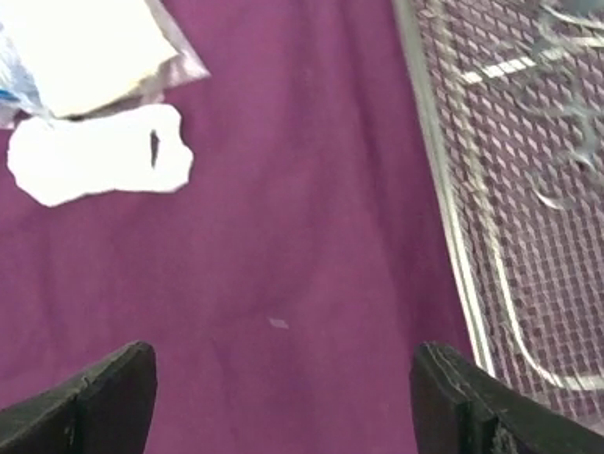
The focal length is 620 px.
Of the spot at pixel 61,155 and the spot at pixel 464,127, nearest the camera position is the spot at pixel 464,127.
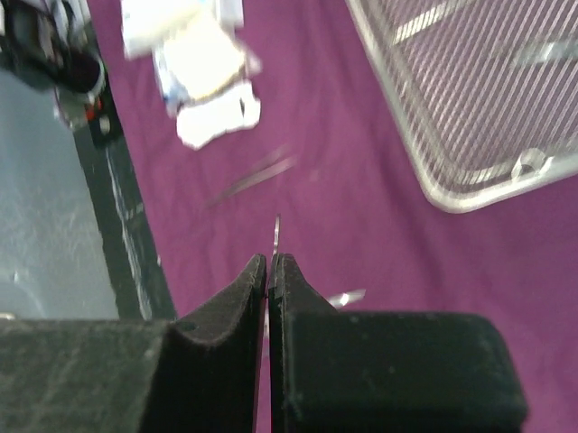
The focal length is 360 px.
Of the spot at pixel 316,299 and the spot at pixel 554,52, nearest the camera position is the spot at pixel 316,299.
